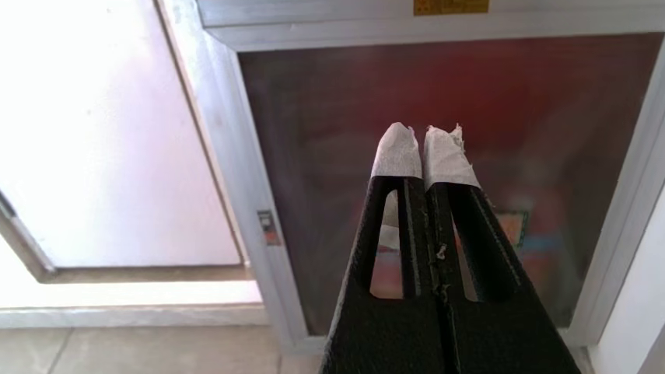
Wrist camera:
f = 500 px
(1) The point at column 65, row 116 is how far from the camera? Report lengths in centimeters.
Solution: Roughly 104.7cm
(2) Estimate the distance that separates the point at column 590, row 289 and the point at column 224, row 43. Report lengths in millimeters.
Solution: Roughly 802mm
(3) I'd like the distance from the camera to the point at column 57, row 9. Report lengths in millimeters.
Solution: Roughly 894mm
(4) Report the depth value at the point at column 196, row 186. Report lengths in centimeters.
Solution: Roughly 114.9cm
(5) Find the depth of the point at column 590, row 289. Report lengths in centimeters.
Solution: Roughly 95.1cm
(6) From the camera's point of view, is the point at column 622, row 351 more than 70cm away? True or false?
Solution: True
